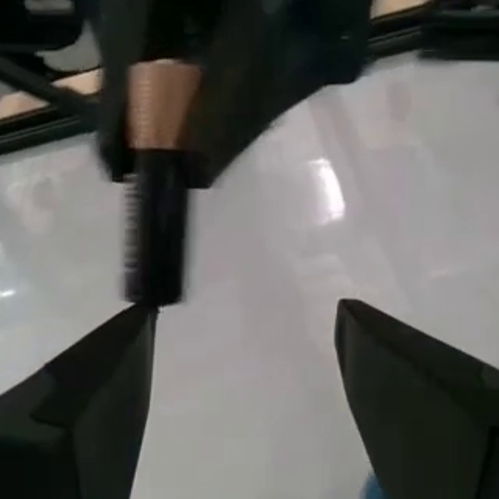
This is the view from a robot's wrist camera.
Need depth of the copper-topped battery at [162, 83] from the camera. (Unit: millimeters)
Looks like 97 mm.

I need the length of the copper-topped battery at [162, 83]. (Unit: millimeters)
It's 17 mm long.

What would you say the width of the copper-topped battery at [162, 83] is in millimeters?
About 12 mm, judging by the image.

